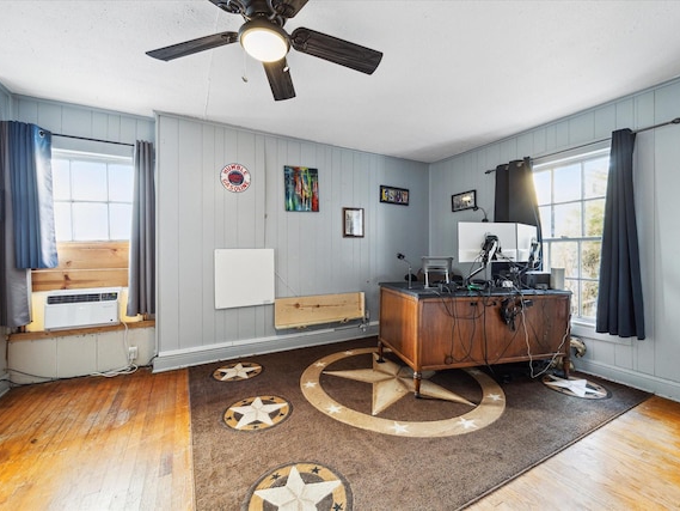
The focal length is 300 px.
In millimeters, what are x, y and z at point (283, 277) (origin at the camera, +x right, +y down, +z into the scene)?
(-665, 256, 3593)

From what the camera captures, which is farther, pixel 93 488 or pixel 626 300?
pixel 626 300

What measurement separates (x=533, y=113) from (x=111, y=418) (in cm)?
437

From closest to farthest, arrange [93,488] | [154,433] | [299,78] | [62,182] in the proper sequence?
1. [93,488]
2. [154,433]
3. [299,78]
4. [62,182]

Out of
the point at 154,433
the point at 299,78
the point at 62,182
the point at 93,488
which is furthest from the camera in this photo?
the point at 62,182

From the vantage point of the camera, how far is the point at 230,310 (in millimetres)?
3310

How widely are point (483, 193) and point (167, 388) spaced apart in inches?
158

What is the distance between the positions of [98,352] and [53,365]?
0.32 metres

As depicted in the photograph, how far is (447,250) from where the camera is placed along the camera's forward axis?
170 inches

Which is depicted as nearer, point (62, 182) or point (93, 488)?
point (93, 488)

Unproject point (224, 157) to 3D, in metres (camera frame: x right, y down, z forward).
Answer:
(-1.24, -1.06, 3.26)

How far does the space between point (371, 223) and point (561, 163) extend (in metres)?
2.22

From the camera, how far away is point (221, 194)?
3259 millimetres

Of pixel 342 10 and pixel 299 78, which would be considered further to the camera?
pixel 299 78

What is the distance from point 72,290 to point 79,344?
0.50 m

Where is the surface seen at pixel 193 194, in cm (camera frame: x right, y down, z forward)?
(-151, -63, 313)

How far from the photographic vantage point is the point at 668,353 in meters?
2.33

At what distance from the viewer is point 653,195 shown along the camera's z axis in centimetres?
241

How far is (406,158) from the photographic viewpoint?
4.40m

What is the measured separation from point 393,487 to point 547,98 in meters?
3.17

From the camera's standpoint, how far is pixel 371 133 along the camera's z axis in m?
3.45

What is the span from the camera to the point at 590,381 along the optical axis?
2619 mm

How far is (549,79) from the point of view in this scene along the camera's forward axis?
2.30 meters
